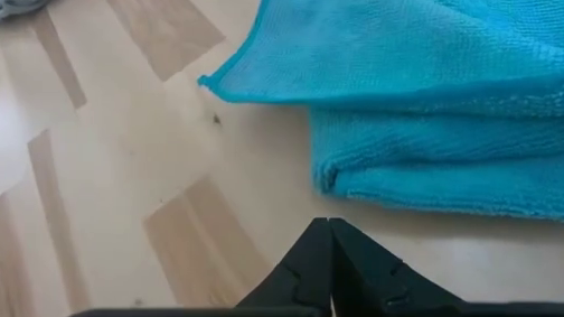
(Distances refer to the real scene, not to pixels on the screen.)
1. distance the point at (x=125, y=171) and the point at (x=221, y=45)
roughly 90 millimeters
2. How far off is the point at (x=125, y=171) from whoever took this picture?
roughly 186 millimeters
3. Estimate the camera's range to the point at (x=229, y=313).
roughly 35 millimeters
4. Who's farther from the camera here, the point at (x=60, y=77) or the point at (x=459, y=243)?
the point at (x=60, y=77)
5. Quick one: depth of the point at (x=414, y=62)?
roughly 142 millimeters
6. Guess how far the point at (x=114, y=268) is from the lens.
roughly 160 millimeters
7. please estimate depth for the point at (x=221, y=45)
roughly 216 millimeters
